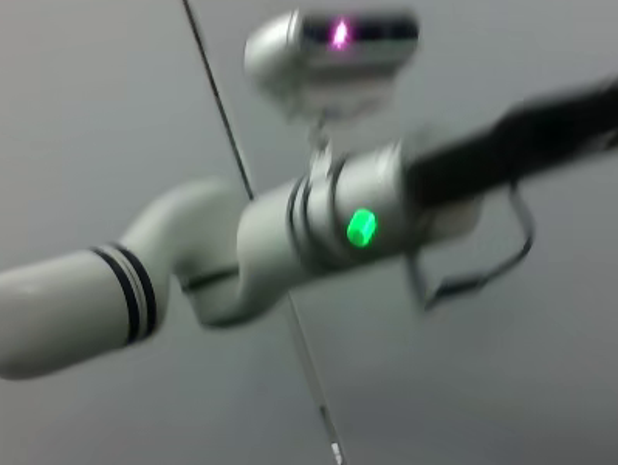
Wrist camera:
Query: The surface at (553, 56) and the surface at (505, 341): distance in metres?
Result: 0.229m
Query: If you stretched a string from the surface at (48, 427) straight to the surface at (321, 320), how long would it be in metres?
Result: 0.207m
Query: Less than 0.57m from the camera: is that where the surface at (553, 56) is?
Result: no
